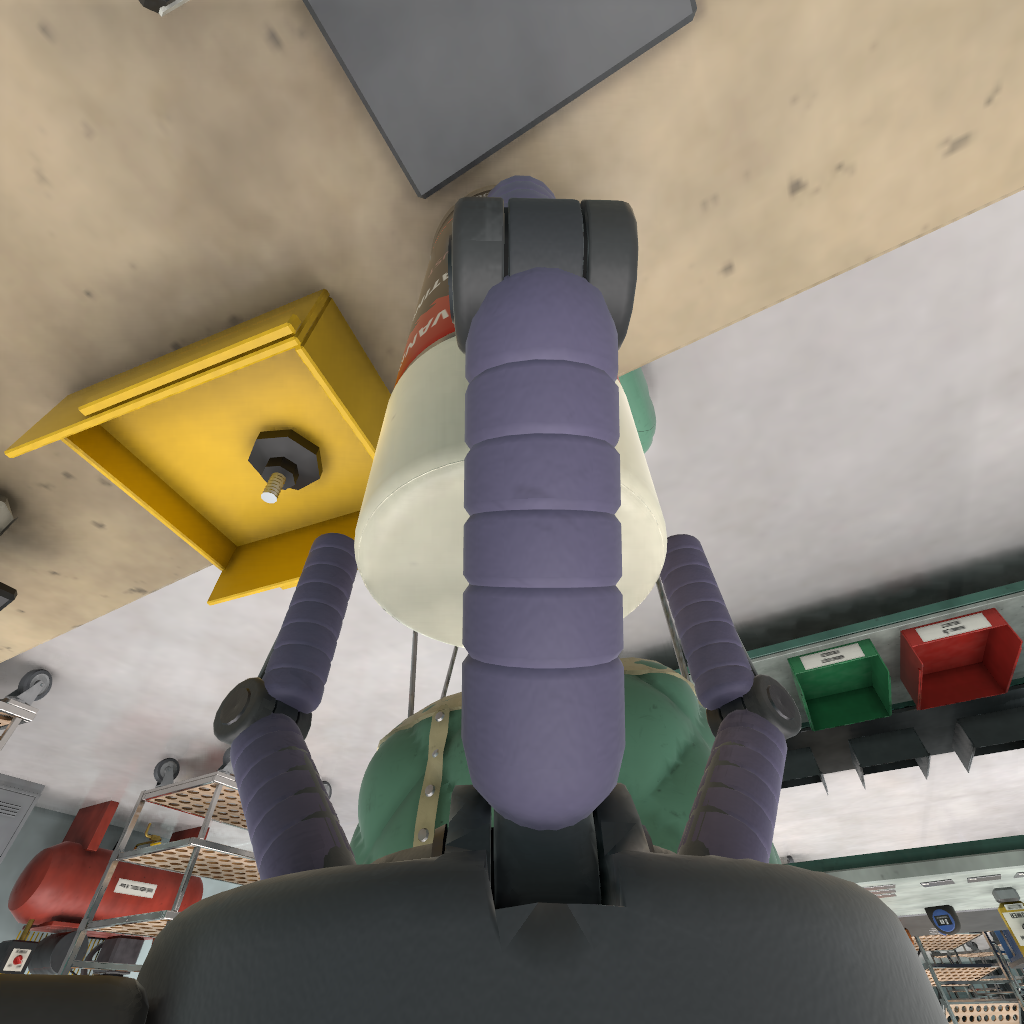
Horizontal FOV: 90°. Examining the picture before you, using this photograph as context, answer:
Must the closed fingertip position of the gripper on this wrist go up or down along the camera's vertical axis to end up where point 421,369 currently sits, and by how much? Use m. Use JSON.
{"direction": "up", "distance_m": 0.020}

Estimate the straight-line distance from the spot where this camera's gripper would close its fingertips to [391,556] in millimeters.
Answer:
45

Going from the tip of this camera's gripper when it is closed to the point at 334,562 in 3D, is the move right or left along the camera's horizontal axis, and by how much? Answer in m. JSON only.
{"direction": "left", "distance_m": 0.048}

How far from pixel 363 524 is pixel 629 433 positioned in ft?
0.181

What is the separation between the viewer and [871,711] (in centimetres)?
186.7

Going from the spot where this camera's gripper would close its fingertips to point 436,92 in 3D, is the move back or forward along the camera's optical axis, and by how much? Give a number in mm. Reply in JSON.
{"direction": "forward", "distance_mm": 45}

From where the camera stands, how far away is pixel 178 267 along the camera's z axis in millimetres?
225

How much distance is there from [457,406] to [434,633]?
5.3 centimetres

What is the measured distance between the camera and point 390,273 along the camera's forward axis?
0.229 m

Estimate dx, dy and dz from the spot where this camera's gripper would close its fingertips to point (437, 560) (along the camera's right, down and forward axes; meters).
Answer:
(-0.014, 0.020, -0.032)

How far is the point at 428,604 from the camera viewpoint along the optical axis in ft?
0.356

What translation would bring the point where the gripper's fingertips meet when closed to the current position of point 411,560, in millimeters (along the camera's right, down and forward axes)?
(-19, 20, -32)

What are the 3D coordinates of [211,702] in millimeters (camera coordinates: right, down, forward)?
(-1397, 886, 2361)

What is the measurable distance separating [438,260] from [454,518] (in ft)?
0.383

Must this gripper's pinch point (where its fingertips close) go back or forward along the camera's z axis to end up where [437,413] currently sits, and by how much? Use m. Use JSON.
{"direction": "back", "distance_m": 0.037}

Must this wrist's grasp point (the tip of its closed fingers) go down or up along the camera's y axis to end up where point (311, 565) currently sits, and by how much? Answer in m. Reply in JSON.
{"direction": "down", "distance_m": 0.025}

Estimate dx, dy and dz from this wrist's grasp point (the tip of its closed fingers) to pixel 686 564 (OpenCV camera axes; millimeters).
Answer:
(48, 25, 9)

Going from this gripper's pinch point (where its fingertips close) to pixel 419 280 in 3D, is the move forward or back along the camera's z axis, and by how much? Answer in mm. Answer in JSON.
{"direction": "forward", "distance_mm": 101}

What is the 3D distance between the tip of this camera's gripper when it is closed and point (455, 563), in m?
0.039

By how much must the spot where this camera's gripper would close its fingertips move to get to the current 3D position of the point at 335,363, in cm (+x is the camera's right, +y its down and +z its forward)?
(-7.7, -5.4, 9.1)
